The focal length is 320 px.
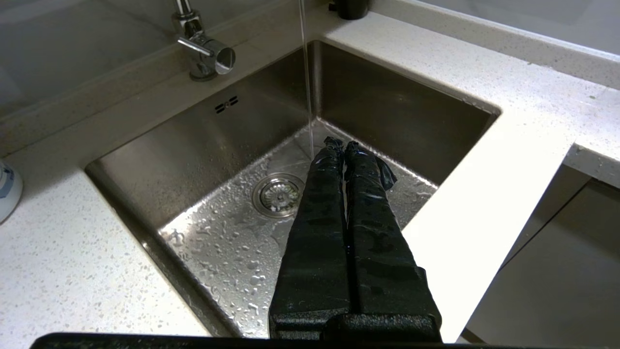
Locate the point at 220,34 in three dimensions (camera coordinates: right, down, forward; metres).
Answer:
(-0.184, -0.288, 0.612)

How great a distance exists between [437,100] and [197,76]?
427 mm

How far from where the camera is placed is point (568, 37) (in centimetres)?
52.8

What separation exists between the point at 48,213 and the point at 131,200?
0.136m

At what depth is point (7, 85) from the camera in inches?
17.06

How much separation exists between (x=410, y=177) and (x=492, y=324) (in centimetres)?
52.5

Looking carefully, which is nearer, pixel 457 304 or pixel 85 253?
pixel 457 304

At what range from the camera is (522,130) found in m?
0.459

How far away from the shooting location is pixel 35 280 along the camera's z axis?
1.107 feet

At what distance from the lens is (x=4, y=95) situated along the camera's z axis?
0.437m

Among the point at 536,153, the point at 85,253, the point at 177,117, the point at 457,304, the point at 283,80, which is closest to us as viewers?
the point at 457,304

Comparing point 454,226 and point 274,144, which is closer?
point 454,226

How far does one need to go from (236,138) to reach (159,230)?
23.0cm

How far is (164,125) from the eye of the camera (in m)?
0.511

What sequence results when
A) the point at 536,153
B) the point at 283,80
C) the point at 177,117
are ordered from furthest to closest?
the point at 283,80
the point at 177,117
the point at 536,153

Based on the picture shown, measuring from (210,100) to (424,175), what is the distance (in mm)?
452

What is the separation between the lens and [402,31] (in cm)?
65.7

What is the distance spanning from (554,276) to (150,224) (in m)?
0.787

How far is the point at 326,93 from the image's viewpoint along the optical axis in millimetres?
749

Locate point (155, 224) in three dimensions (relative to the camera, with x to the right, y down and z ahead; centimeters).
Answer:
(-29.9, 7.9, 59.0)

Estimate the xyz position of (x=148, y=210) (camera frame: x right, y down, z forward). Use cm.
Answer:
(-29.9, 5.1, 56.6)

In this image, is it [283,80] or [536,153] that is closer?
[536,153]

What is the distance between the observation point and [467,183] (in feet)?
1.310
